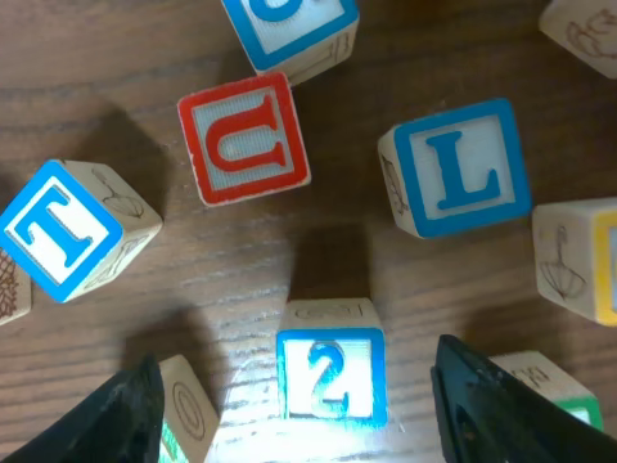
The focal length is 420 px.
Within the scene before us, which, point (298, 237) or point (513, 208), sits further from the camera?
point (298, 237)

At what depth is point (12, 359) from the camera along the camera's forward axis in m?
0.149

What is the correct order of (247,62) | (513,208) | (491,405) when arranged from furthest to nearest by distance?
(247,62) → (513,208) → (491,405)

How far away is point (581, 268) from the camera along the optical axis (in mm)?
115

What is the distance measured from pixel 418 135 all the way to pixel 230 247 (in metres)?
0.072

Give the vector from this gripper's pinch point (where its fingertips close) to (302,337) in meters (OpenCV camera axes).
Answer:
(0.004, -0.005, 0.019)

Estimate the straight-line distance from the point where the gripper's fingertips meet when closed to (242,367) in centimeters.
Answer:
5.7

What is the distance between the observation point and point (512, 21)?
0.135 metres

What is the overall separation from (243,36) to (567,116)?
0.105 meters

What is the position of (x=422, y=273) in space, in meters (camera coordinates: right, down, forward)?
(0.038, 0.014, 0.143)

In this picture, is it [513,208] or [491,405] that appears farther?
[513,208]

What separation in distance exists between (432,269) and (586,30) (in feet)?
0.268

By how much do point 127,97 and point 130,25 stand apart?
0.024m

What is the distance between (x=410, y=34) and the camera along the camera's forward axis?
0.445ft

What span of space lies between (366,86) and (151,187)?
8.0 centimetres

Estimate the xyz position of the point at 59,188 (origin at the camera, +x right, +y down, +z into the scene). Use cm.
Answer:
(-6.9, -1.2, 11.2)

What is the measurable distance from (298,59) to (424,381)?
0.112 m

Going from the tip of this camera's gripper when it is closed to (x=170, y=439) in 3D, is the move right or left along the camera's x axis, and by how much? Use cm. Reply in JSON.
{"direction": "left", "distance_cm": 3.5}

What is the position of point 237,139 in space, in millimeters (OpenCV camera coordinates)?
(-19, -24, 110)

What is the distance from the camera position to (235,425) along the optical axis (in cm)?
14.9

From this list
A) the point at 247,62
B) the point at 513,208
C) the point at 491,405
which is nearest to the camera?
the point at 491,405

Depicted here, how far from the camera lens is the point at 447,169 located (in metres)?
0.109

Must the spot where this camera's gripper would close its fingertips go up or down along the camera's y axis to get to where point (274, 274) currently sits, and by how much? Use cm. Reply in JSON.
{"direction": "up", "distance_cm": 2.0}

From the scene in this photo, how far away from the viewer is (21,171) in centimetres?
14.2

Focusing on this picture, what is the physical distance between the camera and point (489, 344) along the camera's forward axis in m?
0.145

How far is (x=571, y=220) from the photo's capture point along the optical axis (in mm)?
117
